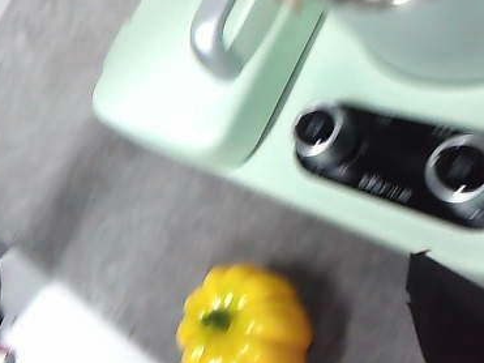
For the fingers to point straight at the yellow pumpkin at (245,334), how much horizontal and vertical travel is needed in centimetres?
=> right 2.4 cm / down 15.8 cm
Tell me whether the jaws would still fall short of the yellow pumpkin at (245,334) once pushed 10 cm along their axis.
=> yep
